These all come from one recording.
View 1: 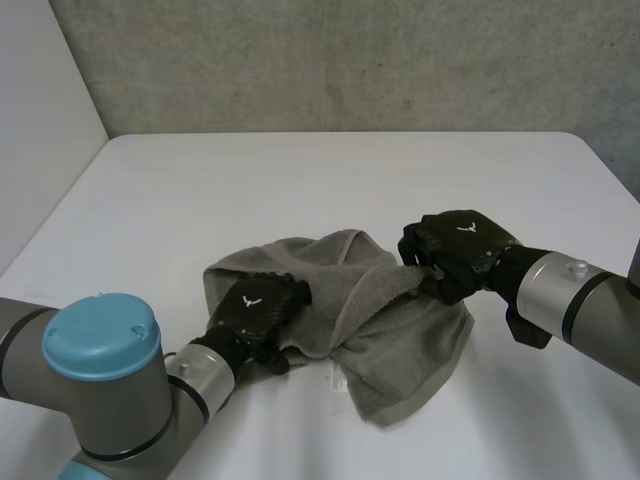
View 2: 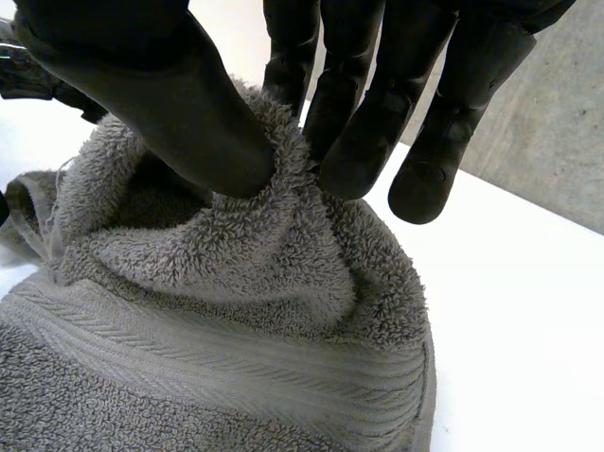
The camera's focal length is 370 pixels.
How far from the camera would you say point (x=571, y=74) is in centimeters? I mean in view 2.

It's roughly 55.1 cm from the lens.

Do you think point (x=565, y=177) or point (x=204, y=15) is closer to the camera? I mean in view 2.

Point (x=565, y=177) is in front.

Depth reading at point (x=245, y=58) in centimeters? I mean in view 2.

The depth is 88.0 cm.

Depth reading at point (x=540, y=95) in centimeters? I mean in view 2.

58.5 cm, roughly.

